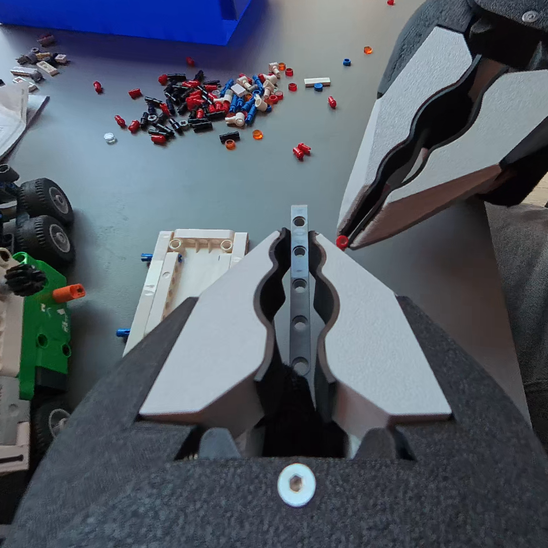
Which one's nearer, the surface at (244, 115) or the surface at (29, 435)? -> the surface at (29, 435)
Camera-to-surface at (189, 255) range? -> about 20.3 cm
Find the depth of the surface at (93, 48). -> about 33.7 cm
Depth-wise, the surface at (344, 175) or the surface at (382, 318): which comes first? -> the surface at (382, 318)
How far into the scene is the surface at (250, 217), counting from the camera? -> about 21.6 cm
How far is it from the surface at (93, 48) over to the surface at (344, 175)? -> about 30.7 cm
